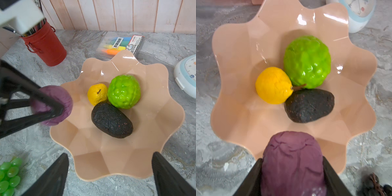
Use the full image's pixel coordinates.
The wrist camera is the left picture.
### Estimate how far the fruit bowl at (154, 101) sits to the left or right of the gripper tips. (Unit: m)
0.098 meters right, more or less.

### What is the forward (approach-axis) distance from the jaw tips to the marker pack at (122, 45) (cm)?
32.0 centimeters more.

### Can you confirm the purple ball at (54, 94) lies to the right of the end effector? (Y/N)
N

